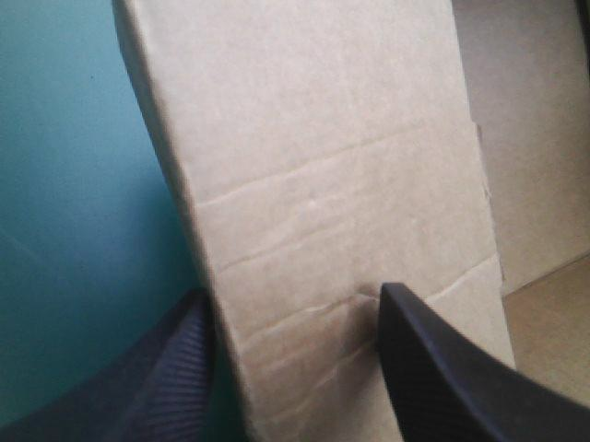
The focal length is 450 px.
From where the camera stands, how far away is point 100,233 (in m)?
0.286

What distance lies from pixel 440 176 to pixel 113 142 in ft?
0.742

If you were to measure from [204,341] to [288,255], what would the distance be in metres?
0.028

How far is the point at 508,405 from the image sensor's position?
6.5cm

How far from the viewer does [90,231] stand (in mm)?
284

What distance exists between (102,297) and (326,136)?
0.215 m

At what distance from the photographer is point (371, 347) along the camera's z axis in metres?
0.127

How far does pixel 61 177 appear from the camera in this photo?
0.285 metres

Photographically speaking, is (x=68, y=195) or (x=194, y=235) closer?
(x=194, y=235)

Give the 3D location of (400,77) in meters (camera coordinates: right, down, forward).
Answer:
(0.033, -0.036, 0.137)

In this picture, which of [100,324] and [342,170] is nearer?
[342,170]

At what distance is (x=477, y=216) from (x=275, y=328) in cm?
8.5

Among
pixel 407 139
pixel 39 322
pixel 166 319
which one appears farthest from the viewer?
pixel 39 322

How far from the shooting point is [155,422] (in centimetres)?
7.5

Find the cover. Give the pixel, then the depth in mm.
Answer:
[336,184], 122 mm

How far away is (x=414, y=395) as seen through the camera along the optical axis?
0.092 m

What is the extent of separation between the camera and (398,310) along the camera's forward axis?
0.326ft

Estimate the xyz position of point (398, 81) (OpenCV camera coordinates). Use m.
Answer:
(0.032, -0.035, 0.136)
